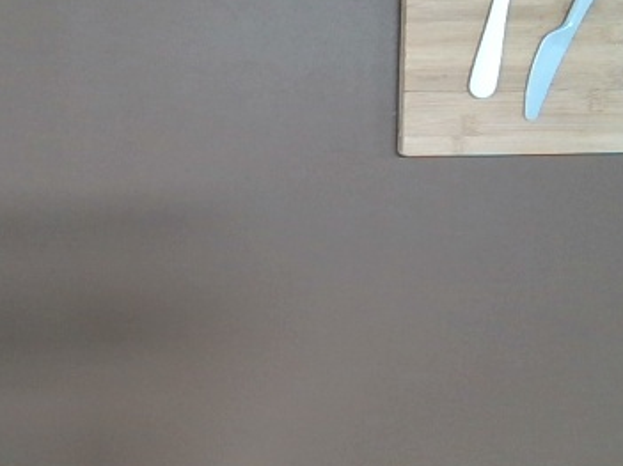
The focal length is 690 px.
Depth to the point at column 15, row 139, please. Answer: 580 millimeters
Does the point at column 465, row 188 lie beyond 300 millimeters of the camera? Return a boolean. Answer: true
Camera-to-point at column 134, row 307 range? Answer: 623 millimeters
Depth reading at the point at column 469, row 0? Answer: 601 millimeters
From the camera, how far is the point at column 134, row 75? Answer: 585 millimeters
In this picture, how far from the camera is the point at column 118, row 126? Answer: 591 millimeters
